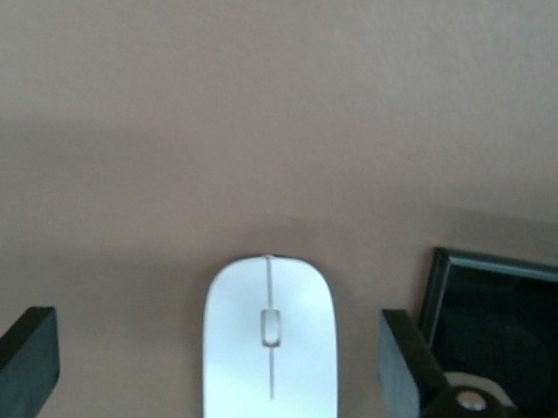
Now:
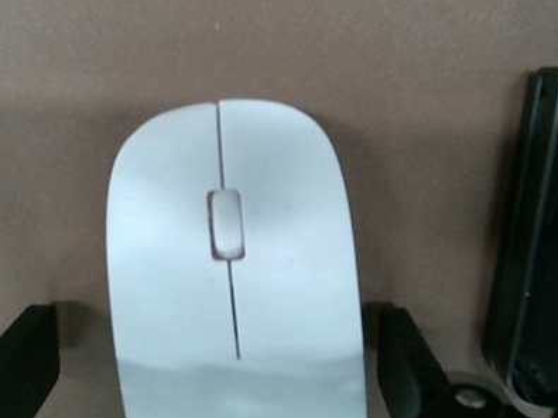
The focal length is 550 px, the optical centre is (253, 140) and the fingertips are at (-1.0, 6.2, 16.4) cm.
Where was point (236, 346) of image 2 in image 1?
[272, 392]
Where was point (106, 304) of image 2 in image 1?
[199, 367]
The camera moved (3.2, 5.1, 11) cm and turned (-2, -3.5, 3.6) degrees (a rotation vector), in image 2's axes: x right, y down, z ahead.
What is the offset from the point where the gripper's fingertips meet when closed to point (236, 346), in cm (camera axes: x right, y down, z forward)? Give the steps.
Same point in image 1: (272, 392)
Lens distortion: small
Corrected for the turn = (272, 392) rotated by (2, 3.5, -3.6) degrees = (320, 368)
Parallax in x = 320 − 236 = 84 px
Pixels from centre = 320 − 253 = 67 px
Depth = (focal length × move right − pixels from centre × move ahead) ÷ parallax = (550 × 3.2 − 67 × 11) ÷ 84 = (1760 − 737) ÷ 84 = 1023 ÷ 84 = 12.2 cm
Right of the camera = (x − centre x) × depth ÷ focal length = (236 − 253) × 12.2 ÷ 550 = -0.4 cm
Down from the camera = (y − centre y) × depth ÷ focal length = (346 − 140) × 12.2 ÷ 550 = 4.6 cm
From the fingertips = (right, down, depth) − fingertips = (-0.4, 4.6, 12.2) − (-1.0, 6.2, 16.4) = (0.6, -1.6, -4.2) cm
Would closing now pinch that exact spot? no
